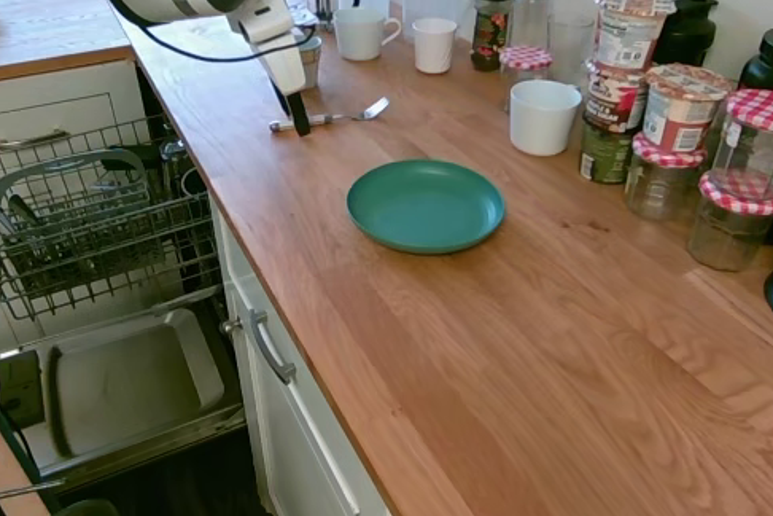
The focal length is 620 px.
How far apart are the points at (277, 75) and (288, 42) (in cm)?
4.6
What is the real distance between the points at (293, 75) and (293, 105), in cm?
7.5
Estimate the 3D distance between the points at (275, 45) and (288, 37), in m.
0.020
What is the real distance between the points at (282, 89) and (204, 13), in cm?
14.2
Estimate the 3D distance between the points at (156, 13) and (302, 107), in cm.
23.8
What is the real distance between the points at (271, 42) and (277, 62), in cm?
2.8
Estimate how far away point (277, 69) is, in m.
0.816
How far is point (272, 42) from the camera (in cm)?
81.0
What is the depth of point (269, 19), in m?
0.802
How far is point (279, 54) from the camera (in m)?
0.810
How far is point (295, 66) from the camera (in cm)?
82.2
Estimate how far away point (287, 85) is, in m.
0.829
